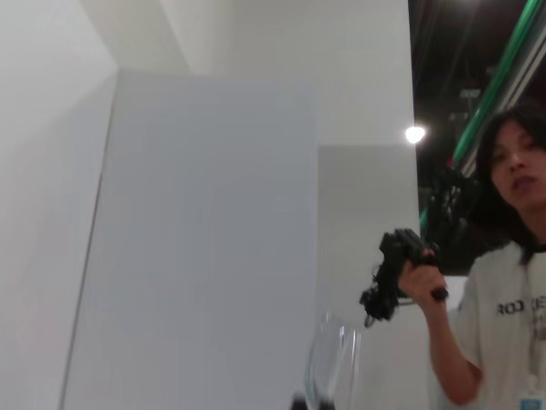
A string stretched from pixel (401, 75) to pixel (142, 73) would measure 4.4 ft.
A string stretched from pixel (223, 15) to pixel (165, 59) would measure 2.5 ft.
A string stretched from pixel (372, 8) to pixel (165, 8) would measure 3.7 ft.
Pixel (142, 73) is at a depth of 3.5 ft.
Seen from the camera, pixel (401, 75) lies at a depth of 7.1 ft.
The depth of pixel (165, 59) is 4.8 ft.
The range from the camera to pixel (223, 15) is 7.0 ft.
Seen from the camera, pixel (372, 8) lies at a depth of 7.5 ft.
